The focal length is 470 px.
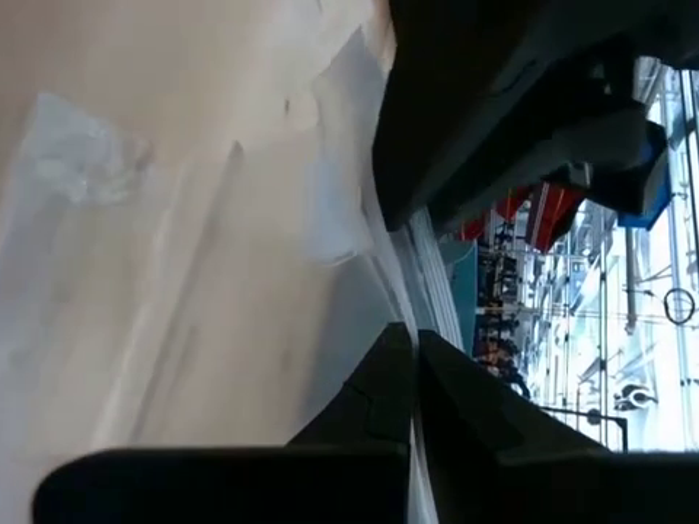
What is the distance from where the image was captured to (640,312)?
373.7 centimetres

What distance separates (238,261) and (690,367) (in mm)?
4222

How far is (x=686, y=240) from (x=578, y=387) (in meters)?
1.465

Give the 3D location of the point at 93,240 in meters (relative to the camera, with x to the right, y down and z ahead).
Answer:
(-0.093, -0.008, 0.176)

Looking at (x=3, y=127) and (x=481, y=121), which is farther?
(x=3, y=127)

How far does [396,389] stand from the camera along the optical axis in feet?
0.241

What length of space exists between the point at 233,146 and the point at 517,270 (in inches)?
161.18

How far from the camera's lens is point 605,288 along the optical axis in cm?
388.0

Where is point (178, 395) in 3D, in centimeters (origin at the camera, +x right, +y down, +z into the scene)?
(-8.2, 6.4, 23.0)

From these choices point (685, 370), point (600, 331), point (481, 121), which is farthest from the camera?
point (600, 331)

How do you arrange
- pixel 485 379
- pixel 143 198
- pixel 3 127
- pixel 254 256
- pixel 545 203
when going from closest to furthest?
pixel 485 379 → pixel 3 127 → pixel 143 198 → pixel 254 256 → pixel 545 203

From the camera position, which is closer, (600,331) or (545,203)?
(545,203)

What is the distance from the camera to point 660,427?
11.481ft

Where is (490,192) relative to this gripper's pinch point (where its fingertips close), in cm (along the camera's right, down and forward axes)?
(2.4, -3.8, 2.1)

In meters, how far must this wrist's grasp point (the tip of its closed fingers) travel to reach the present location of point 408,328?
0.006

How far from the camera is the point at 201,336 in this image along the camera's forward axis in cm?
24.5

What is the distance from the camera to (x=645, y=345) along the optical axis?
3.669 meters

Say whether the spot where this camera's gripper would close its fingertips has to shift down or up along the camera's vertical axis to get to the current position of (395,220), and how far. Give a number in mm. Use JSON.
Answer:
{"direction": "up", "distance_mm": 29}

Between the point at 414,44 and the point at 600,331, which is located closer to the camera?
the point at 414,44

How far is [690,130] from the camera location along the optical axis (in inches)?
149.73

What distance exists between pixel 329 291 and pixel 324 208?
0.078 meters

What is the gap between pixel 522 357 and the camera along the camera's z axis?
405.2 cm

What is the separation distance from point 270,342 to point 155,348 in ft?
0.373

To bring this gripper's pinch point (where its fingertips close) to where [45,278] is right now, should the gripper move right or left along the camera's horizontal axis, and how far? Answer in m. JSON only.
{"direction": "left", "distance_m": 0.115}

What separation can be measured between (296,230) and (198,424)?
5.93 inches

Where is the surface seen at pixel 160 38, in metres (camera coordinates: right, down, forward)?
(-0.078, -0.093, 0.199)

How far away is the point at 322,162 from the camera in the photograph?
1.247 feet
